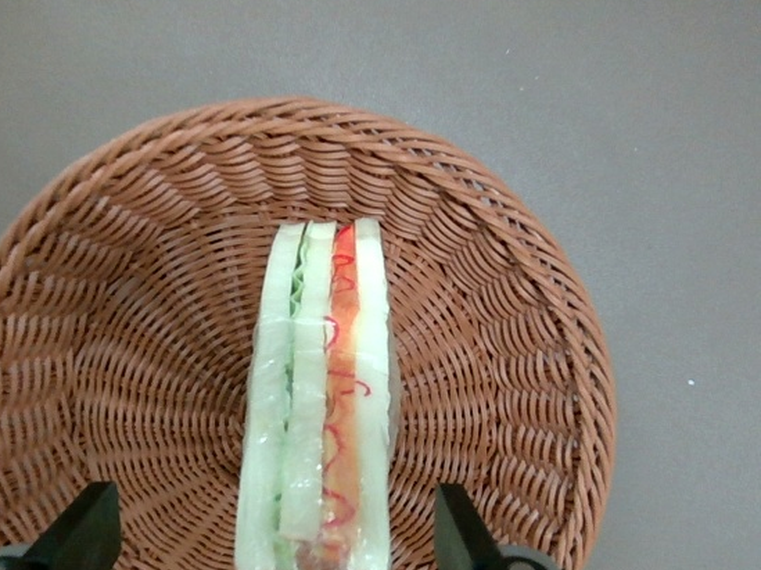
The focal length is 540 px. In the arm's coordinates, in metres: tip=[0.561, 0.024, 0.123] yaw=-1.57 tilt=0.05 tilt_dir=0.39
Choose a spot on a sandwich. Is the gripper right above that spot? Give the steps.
Sandwich: at (315, 423)
Going straight down, the gripper lands at: (281, 490)
Offset right in the picture ≈ 0.010 m
Offset up in the picture ≈ 0.015 m
Picture right, in the arm's axes = (cos(yaw), sin(yaw)) = (cos(-1.57), sin(-1.57)) = (0.001, -1.000)
Picture up, in the arm's axes = (-sin(yaw), cos(yaw)) = (1.000, 0.001)
Move = offset right × picture right + offset up × picture up = 0.010 × (0.001, -1.000) + 0.015 × (1.000, 0.001) = (0.015, -0.010) m
New position = tip + move = (0.561, 0.024) + (0.015, -0.010) = (0.576, 0.014) m
Length of the move = √(0.015² + (-0.010)²) = 0.018 m
Lined up (within 0.02 m)? 0.018 < 0.02, so yes
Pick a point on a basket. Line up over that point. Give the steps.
Basket: at (70, 340)
Going straight down, the gripper lands at: (281, 490)
Offset right in the picture ≈ -0.115 m
Offset up in the picture ≈ 0.030 m
Picture right, in the arm's axes = (cos(yaw), sin(yaw)) = (cos(-1.57), sin(-1.57)) = (0.001, -1.000)
Picture up, in the arm's axes = (-sin(yaw), cos(yaw)) = (1.000, 0.001)
Move = offset right × picture right + offset up × picture up = -0.115 × (0.001, -1.000) + 0.030 × (1.000, 0.001) = (0.030, 0.115) m
New position = tip + move = (0.561, 0.024) + (0.030, 0.115) = (0.591, 0.139) m
Length of the move = √(0.030² + 0.115²) = 0.119 m
Already lined up (within 0.02 m)? 0.119 ≥ 0.02, so no
